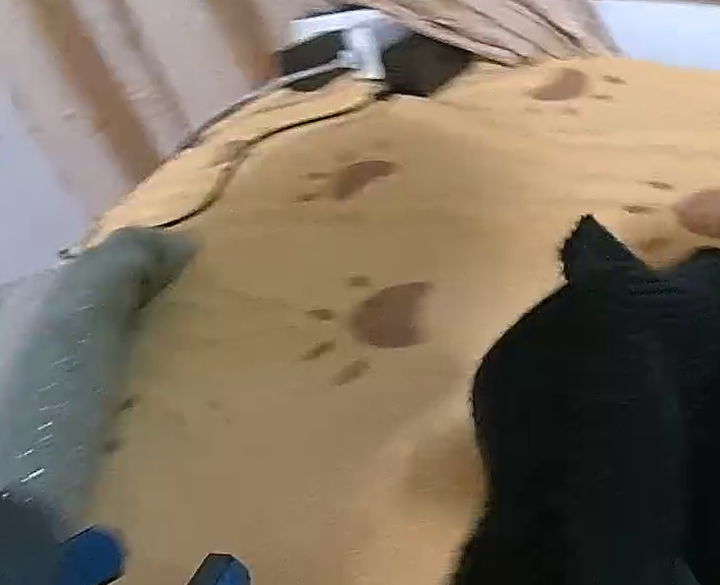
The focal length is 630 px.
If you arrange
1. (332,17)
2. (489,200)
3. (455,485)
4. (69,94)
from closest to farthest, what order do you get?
(455,485) < (489,200) < (332,17) < (69,94)

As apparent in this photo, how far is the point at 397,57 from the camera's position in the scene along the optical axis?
431 mm

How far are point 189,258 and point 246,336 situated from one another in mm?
110

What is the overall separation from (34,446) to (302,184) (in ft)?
0.758

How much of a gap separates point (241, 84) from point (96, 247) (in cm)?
36.1

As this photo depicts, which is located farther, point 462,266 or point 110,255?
point 110,255

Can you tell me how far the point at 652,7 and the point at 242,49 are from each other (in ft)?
1.375

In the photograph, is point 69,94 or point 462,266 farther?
point 69,94

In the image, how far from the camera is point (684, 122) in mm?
307

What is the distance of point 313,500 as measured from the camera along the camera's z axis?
21.2 cm

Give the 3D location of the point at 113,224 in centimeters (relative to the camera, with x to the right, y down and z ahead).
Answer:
(-20.6, -6.1, 49.5)

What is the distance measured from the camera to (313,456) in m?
0.228

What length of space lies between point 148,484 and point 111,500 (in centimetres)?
2.2

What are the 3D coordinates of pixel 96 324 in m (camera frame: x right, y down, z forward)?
(-0.137, 0.013, 0.307)

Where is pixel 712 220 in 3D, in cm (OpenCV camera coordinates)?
(15.1, -3.6, 24.2)

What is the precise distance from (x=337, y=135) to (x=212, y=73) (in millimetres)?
270

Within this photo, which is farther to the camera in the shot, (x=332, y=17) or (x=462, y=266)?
(x=332, y=17)

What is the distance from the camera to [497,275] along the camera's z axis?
264 millimetres

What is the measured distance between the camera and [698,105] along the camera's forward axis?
0.315 m

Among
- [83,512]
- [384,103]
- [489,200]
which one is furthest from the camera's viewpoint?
[384,103]

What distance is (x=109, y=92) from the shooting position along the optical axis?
2.600 feet

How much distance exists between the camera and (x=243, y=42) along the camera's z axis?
24.60 inches

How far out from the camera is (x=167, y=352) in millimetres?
318
